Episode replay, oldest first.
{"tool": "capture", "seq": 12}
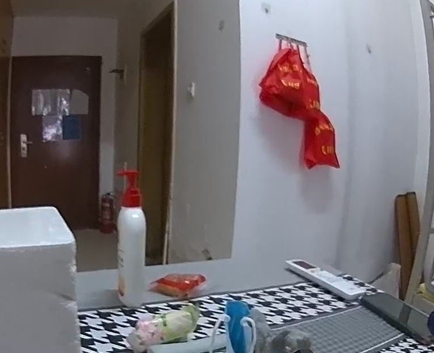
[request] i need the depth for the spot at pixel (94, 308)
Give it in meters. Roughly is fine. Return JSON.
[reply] {"estimate_m": 0.4}
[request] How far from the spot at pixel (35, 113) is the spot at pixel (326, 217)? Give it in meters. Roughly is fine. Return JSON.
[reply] {"estimate_m": 3.2}
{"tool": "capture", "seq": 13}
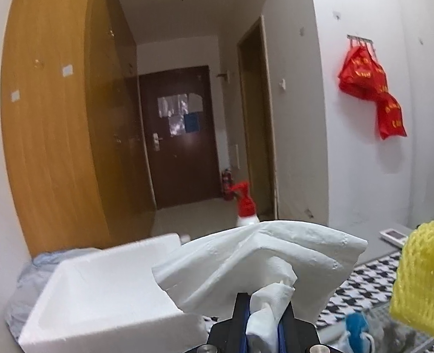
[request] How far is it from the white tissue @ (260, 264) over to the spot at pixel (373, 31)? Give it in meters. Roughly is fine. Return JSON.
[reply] {"estimate_m": 1.8}
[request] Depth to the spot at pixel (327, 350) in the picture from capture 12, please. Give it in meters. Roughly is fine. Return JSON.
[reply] {"estimate_m": 0.4}
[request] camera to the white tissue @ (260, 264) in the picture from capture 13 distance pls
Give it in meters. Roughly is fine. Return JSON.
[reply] {"estimate_m": 0.1}
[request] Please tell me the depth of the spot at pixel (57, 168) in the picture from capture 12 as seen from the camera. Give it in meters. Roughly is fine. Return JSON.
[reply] {"estimate_m": 3.6}
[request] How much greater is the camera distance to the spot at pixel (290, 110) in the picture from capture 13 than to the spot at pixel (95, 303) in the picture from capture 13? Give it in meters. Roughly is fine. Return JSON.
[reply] {"estimate_m": 1.5}
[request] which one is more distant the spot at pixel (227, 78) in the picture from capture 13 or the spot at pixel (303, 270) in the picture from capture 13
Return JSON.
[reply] {"estimate": "spot at pixel (227, 78) in the picture from capture 13"}
